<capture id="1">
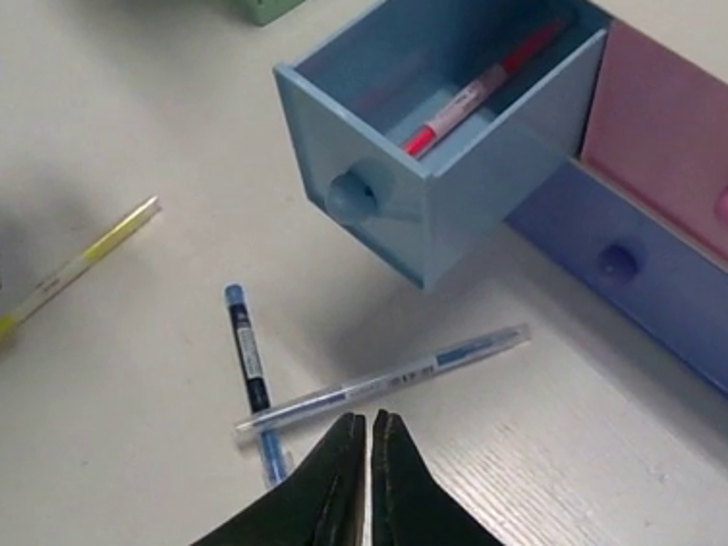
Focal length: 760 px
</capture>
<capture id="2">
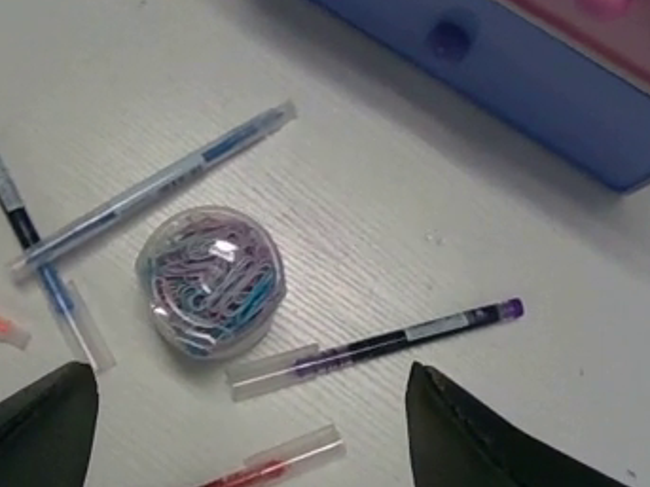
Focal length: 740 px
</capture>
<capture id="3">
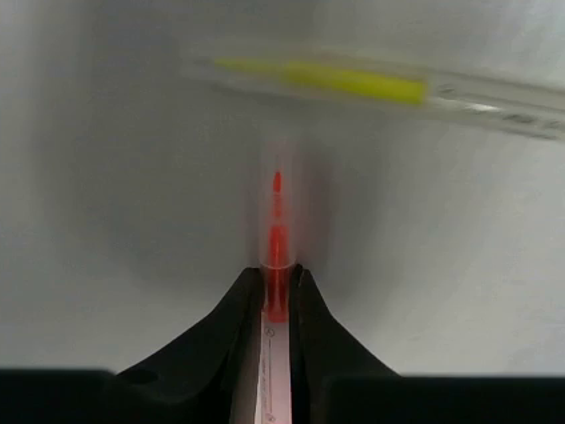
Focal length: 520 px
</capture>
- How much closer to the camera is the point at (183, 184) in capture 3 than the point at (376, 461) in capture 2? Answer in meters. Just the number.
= 0.194
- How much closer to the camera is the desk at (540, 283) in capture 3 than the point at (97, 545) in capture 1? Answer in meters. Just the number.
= 0.198
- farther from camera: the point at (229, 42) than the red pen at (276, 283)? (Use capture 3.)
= No
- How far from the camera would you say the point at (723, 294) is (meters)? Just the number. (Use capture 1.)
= 0.313
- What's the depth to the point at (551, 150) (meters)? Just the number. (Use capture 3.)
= 0.121
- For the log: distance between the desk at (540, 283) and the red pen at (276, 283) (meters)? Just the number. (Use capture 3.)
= 0.073
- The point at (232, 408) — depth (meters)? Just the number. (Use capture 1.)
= 0.372
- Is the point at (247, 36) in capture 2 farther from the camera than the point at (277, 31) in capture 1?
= No
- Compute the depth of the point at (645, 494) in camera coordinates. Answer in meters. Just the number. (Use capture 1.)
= 0.331
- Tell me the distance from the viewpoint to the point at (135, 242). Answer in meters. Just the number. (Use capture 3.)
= 0.152
